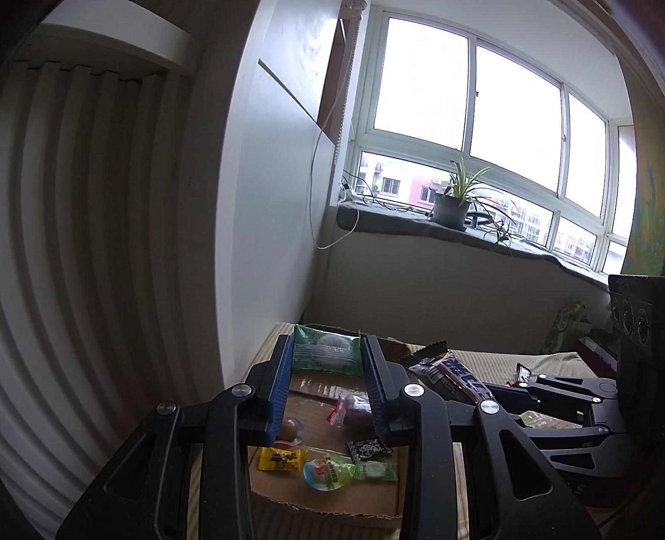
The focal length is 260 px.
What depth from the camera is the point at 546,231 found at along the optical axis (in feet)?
4.529

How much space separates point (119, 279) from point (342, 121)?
741 millimetres

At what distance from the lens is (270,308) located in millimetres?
427

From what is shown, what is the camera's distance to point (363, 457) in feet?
0.736

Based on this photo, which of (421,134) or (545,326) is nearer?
(545,326)

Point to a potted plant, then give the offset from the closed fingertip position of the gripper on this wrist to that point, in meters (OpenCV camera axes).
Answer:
(451,206), offset (0.440, -0.286, 0.681)

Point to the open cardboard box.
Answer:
(333, 505)

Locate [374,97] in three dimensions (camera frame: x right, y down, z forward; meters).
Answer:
(0.284, -1.089, 1.264)

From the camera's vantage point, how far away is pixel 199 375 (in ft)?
0.822

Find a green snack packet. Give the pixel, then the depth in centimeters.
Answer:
(326, 351), 12.4 centimeters

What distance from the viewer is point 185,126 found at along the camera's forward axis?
160 millimetres

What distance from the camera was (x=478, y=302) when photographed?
0.831 m

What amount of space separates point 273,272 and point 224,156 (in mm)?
251

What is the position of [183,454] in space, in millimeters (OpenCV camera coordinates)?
(-47, 58, 58)

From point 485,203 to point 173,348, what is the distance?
3.201 feet

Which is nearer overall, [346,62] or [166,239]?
[166,239]

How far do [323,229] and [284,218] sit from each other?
435 millimetres

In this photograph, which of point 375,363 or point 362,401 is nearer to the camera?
point 375,363

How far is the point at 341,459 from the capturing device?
0.209 meters

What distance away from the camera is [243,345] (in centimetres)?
31.7
